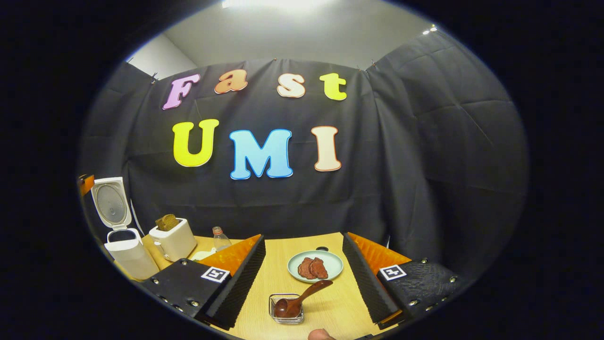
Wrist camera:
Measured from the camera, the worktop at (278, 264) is 48.8 cm away.
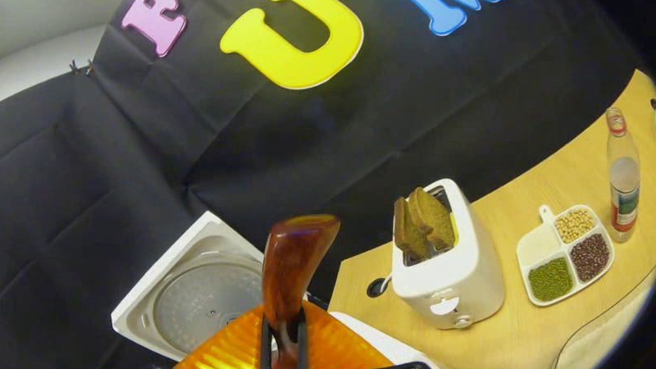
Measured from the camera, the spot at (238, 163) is 76.7 cm away.
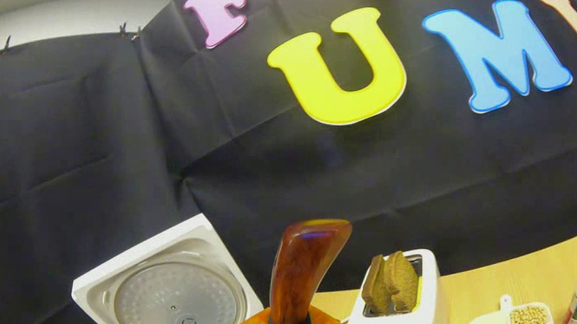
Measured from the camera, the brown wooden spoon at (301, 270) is 9.5 cm away.
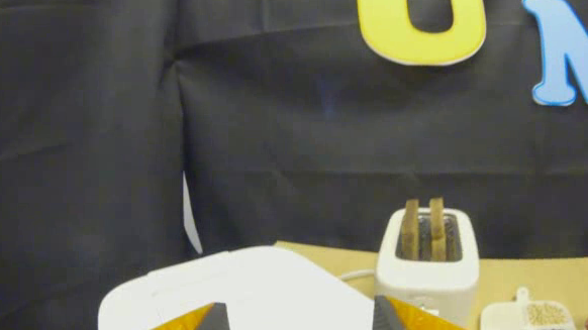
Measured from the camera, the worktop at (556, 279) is 44.6 cm away.
